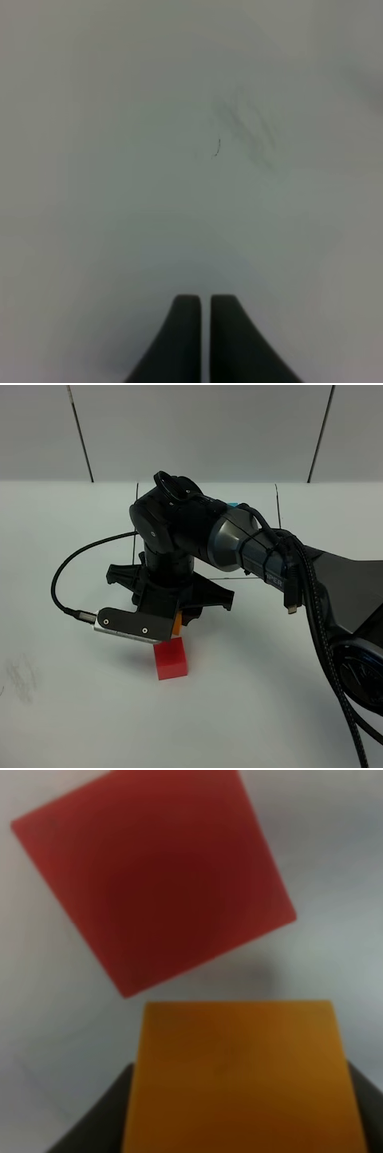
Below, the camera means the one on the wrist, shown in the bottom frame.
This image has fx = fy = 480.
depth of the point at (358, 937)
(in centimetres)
About 14.4cm
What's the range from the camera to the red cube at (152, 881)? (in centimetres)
About 9.9cm
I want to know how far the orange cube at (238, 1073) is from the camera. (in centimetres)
About 9.6cm
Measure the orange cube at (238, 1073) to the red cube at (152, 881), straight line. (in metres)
About 0.043m
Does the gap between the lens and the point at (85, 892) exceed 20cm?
No
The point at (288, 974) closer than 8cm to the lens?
No
